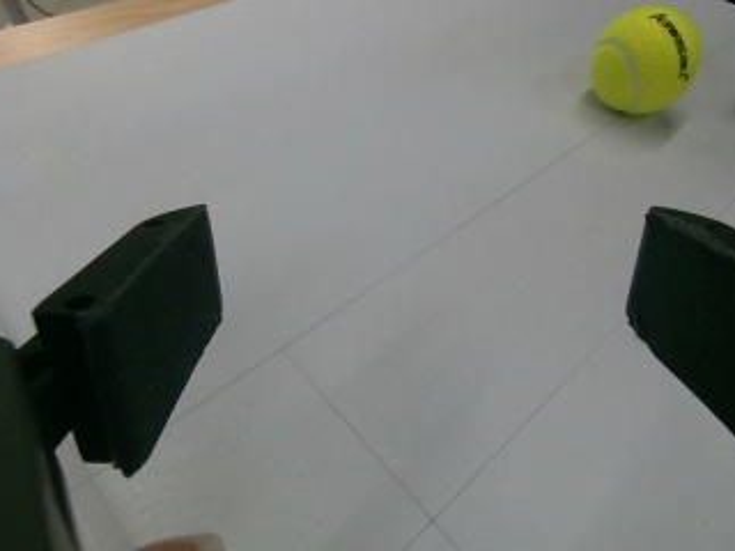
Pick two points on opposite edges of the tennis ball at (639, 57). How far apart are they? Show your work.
Physical span ≈ 6.3 cm
Edges: (595, 44), (694, 73)
Span in the image = √((694 − 595)² + (73 − 44)²) = 103 px
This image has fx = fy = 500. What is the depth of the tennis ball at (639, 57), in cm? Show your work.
Distance from the camera = focal length × physical span ÷ span in the image = 500 × 6.3 ÷ 103 = 30.6 cm
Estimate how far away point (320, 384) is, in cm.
20.3
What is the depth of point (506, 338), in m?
0.226
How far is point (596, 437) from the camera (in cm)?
19.9
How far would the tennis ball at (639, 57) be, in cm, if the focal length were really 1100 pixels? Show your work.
Distance from the camera = focal length × physical span ÷ span in the image = 1100 × 6.3 ÷ 103 = 67.3 cm
